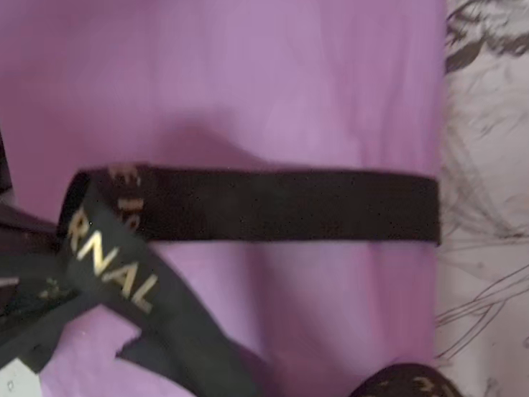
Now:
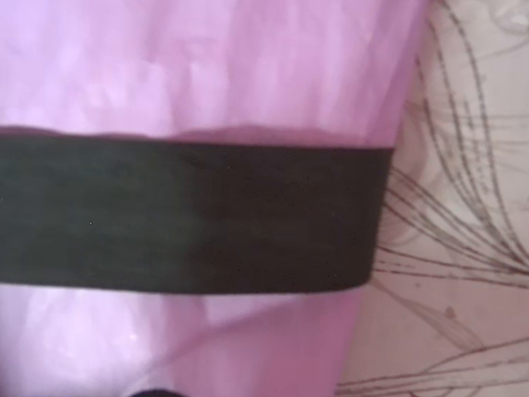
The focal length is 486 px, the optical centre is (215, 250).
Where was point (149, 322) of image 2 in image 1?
[348, 263]
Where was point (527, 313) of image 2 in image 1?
[519, 255]
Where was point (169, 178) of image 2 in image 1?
[359, 187]
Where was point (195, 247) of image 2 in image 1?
[370, 219]
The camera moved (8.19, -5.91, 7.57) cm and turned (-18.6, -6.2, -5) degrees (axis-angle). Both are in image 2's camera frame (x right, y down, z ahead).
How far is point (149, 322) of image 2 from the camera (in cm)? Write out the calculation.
Same point in image 1: (348, 263)
Lens distortion: small
Corrected for the turn = (348, 263) rotated by (18.6, 6.2, 5) degrees = (419, 114)
Disparity in x = 419 − 149 = 270 px
Pixels from centre = 419 − 215 = 204 px
Depth = (focal length × move right − pixels from centre × move ahead) / disparity = (486 × 8.19 − 204 × 7.57) / 270 = (3980.34 − 1544.28) / 270 = 2436.06 / 270 = 9.0 cm
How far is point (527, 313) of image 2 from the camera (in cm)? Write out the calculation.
Same point in image 1: (519, 255)
Lens distortion: small
Corrected for the turn = (519, 255) rotated by (18.6, 6.2, 5) degrees = (619, 119)
Disparity in y = 119 − 313 = -194 px
Pixels from centre = 119 − 250 = -131 px
Depth = (focal length × move down − pixels from centre × move ahead) / disparity = (486 × (-5.91) − (-131) × 7.57) / (-194) = (-2872.26 − (-991.67)) / (-194) = -1880.59 / (-194) = 9.7 cm
